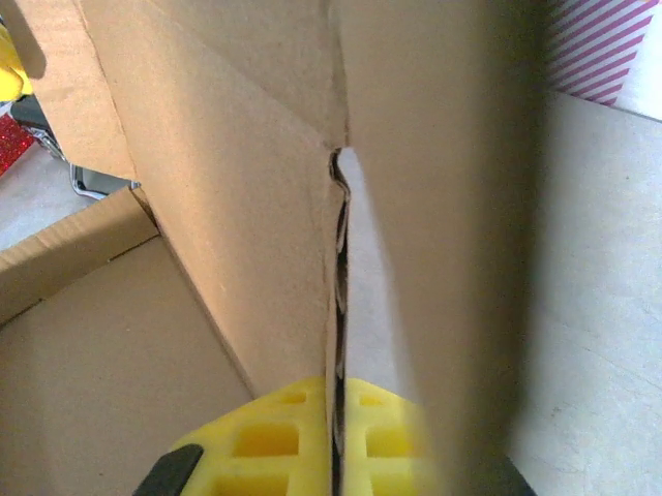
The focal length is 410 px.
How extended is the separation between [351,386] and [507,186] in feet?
0.86

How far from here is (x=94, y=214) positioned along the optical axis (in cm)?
31.2

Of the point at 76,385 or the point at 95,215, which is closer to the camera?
the point at 76,385

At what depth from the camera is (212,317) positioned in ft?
0.93

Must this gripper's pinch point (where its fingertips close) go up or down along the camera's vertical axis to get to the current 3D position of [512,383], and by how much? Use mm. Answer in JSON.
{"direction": "down", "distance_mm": 41}

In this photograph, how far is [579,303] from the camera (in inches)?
9.61

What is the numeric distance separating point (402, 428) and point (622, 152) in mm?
324

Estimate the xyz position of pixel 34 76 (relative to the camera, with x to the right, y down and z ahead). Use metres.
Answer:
(-0.179, -0.106, 0.247)

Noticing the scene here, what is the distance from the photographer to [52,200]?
0.42 metres

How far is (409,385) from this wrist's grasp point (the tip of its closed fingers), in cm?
16.0

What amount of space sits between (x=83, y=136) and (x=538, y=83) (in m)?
0.37

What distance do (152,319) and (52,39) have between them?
192mm

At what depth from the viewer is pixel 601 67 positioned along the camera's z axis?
314mm

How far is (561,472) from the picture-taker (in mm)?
200

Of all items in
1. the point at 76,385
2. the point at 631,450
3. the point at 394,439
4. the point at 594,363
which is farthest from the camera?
the point at 76,385

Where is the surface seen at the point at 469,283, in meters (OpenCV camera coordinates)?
(0.093, 0.022, 0.265)

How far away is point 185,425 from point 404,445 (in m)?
0.23

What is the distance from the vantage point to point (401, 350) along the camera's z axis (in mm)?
252

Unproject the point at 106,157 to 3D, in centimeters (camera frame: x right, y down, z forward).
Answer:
(-16.0, -6.7, 29.4)

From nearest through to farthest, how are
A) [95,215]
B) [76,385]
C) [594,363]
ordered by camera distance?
[594,363] < [76,385] < [95,215]

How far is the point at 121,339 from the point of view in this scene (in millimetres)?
303

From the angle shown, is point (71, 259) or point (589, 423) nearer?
point (589, 423)

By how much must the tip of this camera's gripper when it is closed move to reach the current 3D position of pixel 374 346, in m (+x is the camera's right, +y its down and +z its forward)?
(0.029, 0.026, 0.164)

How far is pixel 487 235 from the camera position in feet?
0.93

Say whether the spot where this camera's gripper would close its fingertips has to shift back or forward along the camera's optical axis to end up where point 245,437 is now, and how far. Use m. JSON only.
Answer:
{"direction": "back", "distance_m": 0.023}

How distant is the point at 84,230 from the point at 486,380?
0.30 m

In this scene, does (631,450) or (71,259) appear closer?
(631,450)
